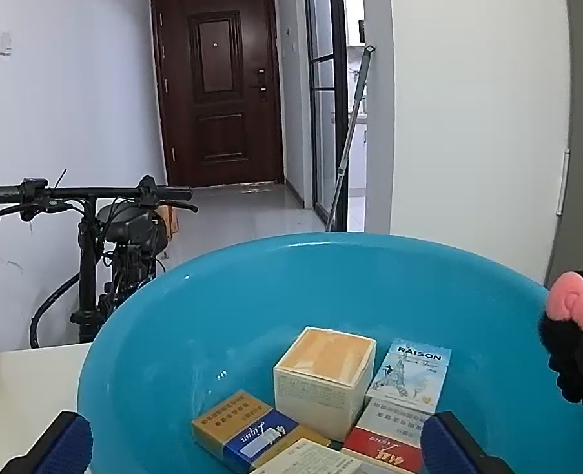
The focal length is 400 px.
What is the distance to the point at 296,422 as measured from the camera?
10.00 inches

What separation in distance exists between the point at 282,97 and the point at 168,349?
12.633 ft

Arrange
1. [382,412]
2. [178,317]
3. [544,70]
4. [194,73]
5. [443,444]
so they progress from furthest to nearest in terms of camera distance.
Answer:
[194,73] > [544,70] > [178,317] > [382,412] > [443,444]

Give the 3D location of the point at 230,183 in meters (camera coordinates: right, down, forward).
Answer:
(-0.629, -0.570, 4.085)

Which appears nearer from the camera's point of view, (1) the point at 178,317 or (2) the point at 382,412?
(2) the point at 382,412

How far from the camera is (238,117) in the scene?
385.2 cm

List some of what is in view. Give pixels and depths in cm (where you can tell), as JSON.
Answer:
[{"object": "bicycle", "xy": [109, 237]}, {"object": "blue basin", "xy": [193, 329], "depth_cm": 29.8}]

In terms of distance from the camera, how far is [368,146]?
1670mm

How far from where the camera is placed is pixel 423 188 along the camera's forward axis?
149.9 cm

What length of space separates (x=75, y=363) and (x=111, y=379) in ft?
0.653

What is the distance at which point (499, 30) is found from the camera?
1.299m

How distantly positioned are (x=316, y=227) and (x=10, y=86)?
239.9cm

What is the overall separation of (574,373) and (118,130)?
2490mm

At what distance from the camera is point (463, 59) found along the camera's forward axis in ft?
4.383

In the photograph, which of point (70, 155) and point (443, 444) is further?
point (70, 155)

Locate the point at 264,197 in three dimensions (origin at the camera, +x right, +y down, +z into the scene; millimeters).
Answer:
(-258, -387, 3835)

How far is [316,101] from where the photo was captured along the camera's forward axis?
2.918 metres

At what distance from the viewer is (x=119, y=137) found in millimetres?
2213
